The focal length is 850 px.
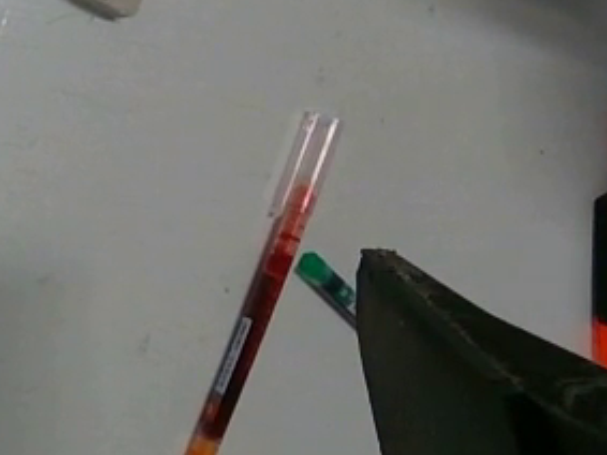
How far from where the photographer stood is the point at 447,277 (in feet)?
1.343

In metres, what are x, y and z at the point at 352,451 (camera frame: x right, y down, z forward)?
(0.020, 0.098, 0.385)

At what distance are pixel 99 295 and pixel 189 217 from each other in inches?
1.70

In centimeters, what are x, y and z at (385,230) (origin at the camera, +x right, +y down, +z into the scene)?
(3.4, 0.1, 37.3)

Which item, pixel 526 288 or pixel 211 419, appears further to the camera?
pixel 526 288

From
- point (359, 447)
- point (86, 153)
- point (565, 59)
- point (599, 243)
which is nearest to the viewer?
point (86, 153)

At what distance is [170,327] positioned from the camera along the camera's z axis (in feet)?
0.984

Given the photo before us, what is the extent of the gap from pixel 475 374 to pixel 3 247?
0.187 meters

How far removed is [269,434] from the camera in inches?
13.61

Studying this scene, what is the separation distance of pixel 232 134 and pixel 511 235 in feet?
0.625

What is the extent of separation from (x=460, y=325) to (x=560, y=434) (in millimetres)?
32

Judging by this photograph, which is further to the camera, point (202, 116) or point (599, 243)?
point (599, 243)

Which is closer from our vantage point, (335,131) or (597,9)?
(335,131)

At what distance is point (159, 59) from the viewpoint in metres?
0.275

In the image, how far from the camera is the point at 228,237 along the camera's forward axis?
0.311 meters

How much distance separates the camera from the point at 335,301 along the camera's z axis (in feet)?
1.166

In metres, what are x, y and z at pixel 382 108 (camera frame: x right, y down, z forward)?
(0.032, -0.050, 0.357)

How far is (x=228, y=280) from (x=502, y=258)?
17.6cm

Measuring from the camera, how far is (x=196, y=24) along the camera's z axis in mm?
282

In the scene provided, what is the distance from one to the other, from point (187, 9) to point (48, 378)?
0.131m

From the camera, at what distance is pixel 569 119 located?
0.458 meters

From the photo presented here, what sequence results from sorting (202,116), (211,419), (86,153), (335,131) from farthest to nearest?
1. (335,131)
2. (211,419)
3. (202,116)
4. (86,153)

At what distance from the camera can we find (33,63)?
0.797 feet
